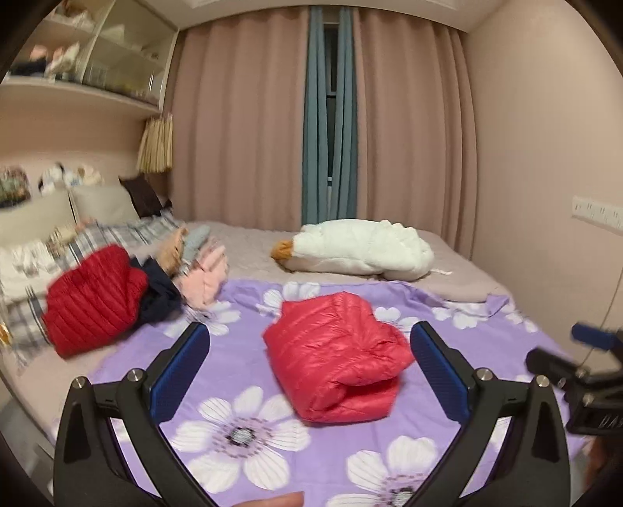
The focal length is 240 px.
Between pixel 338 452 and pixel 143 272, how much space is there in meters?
0.692

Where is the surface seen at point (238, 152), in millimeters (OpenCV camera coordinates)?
(-487, -659, 1392)

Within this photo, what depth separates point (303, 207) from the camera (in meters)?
1.463

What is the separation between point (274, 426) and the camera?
31.5 cm

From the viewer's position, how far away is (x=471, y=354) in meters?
0.455

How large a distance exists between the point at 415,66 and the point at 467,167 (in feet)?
2.632

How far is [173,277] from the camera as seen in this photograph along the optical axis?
0.702m

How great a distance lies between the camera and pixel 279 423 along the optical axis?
323mm

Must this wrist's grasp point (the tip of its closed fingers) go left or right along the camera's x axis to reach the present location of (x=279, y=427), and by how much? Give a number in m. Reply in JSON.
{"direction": "left", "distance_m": 0.056}

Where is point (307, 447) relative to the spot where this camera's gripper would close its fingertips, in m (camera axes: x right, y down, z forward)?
(-0.009, 0.264, 0.147)

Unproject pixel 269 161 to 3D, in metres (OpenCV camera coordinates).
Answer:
(-0.276, -0.580, 1.404)

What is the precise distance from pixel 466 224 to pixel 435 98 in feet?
2.996

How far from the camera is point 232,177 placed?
56.61 inches

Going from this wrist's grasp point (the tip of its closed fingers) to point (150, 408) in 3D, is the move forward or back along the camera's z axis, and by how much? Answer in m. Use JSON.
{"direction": "back", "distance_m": 0.071}

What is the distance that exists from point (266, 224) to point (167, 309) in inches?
39.84

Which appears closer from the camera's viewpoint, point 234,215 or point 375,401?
point 375,401

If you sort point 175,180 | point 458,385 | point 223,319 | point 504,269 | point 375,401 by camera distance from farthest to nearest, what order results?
point 175,180 > point 504,269 > point 223,319 > point 375,401 > point 458,385

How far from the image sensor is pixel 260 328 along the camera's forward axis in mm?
615

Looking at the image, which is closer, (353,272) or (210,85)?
(353,272)

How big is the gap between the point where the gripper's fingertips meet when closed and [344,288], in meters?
0.628

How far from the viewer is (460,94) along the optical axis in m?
1.189

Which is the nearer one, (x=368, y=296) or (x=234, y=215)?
(x=368, y=296)

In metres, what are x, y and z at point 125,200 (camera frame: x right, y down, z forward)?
(-1.065, -0.302, 1.012)

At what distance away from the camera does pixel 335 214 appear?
1.453 meters

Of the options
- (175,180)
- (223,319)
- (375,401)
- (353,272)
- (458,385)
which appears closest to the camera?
(458,385)

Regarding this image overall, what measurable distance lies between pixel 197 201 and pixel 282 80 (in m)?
1.004

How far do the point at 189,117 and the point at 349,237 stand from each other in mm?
1435
